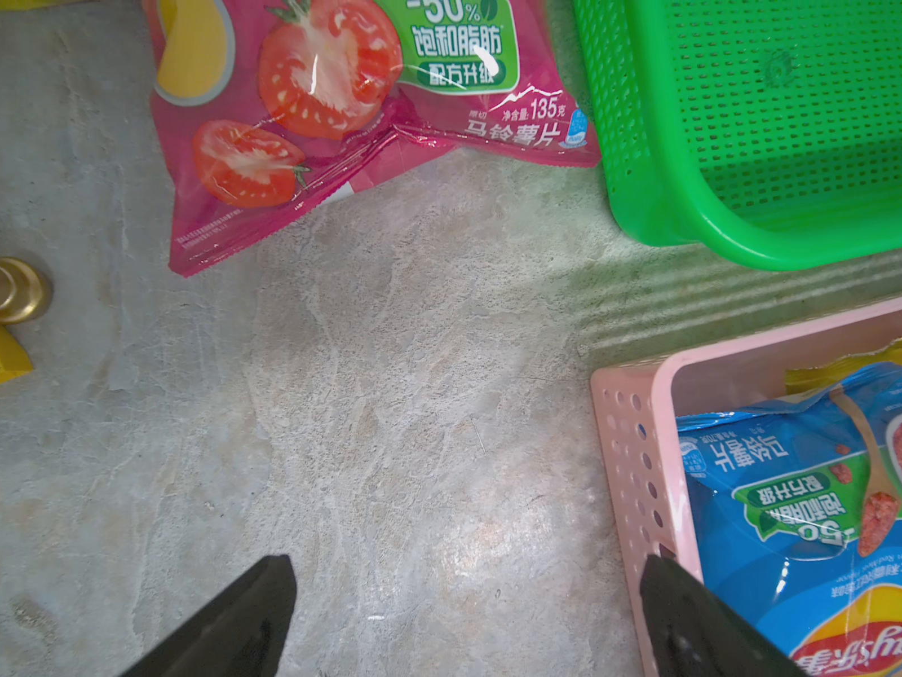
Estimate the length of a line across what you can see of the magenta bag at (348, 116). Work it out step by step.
True size ≈ 16.4 cm
Endpoints: (159, 138), (566, 91)
Size in pixels = √((566 − 159)² + (138 − 91)²) = 410 px
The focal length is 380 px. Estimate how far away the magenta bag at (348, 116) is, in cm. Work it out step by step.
Distance from the camera = focal length × true size ÷ size in pixels = 380 × 16.4 ÷ 410 = 15.2 cm
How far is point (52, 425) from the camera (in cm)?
19.4
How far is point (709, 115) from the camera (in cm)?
26.9
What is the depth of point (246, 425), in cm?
21.0
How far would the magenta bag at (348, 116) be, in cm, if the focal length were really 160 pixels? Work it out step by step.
Distance from the camera = focal length × true size ÷ size in pixels = 160 × 16.4 ÷ 410 = 6.4 cm
